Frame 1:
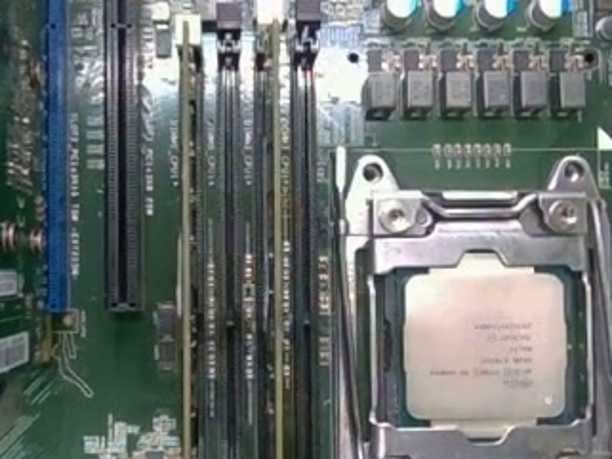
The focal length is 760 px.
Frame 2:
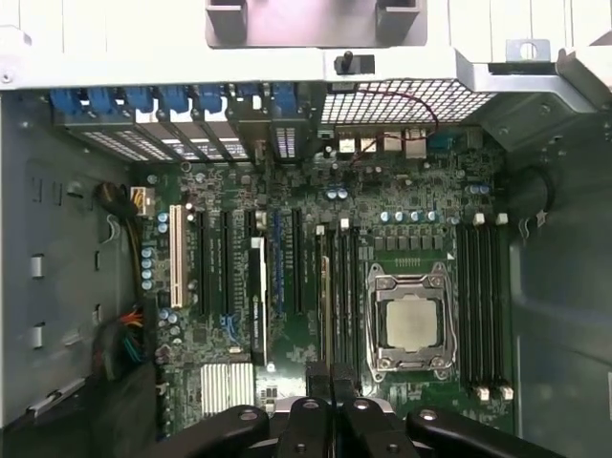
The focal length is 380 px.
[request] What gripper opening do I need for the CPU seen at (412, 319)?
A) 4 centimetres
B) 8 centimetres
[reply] A)
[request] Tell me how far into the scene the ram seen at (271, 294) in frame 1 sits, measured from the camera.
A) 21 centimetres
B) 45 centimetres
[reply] A)
